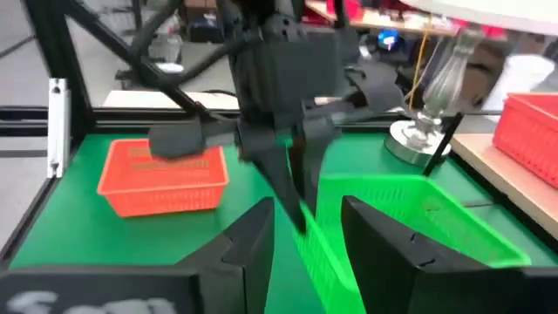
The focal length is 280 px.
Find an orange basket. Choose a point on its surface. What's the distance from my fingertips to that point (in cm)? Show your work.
Where the fingertips would meet: at (308, 208), depth ≈ 10.9 cm
Orange basket: at (194, 188), depth ≈ 36.5 cm
Forward = object depth - fingertip depth = 36.5 - 10.9 = 25.6 cm
Right of the fingertips ≈ -12.1 cm
Down from the fingertips ≈ 1.8 cm
Straight-line distance = sqrt(forward^2 + right^2 + down^2) = sqrt(25.6^2 + (-12.1)^2 + 1.8^2) = 28.4 cm
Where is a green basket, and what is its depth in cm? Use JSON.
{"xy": [407, 196], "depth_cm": 29.8}
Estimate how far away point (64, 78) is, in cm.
43.8
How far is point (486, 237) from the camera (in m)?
0.238
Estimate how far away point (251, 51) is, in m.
0.168
